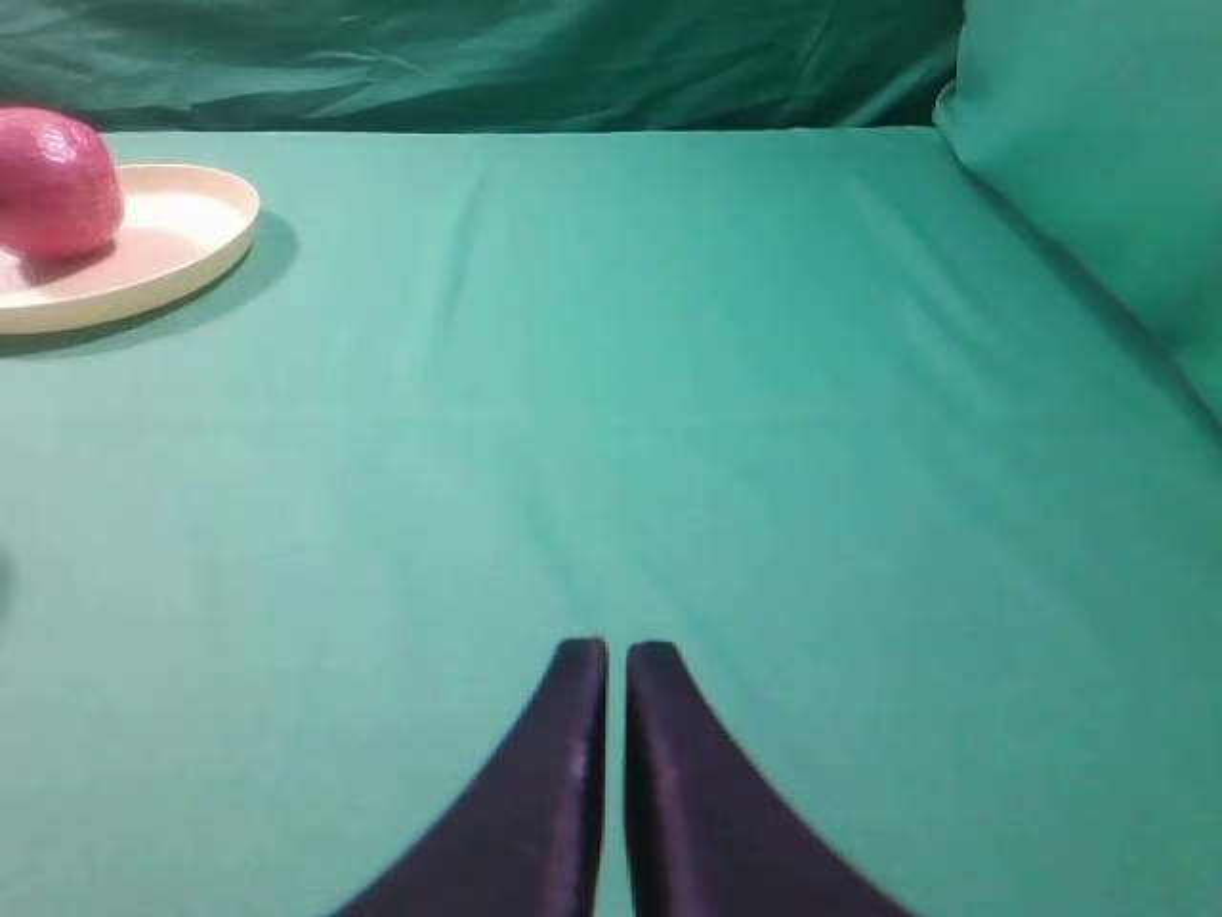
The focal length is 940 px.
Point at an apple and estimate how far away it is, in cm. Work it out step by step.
Position in the image: (62, 195)
Opposite edges: (62, 115), (62, 258)
Apparent size = 258 − 115 = 143 px
Physical size ≈ 7.4 cm
Distance from the camera = focal length × physical size ÷ apparent size = 940 × 7.4 ÷ 143 = 48.6 cm
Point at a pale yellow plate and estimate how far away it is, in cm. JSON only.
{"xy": [188, 224], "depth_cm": 56.0}
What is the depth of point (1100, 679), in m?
0.284
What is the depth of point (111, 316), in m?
0.471
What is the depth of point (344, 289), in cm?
49.9
